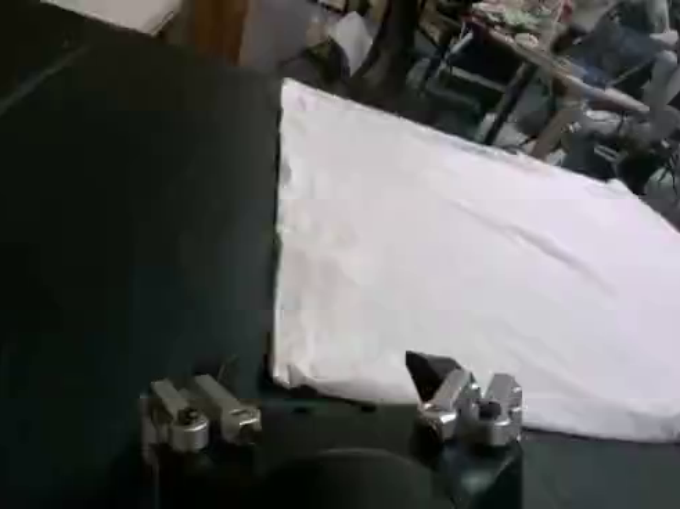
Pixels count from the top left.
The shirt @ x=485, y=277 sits 393 mm from the camera.
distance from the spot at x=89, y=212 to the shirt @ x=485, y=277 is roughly 306 mm
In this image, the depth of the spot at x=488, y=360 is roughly 317 mm.
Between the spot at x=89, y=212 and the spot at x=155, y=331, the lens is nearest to the spot at x=155, y=331.
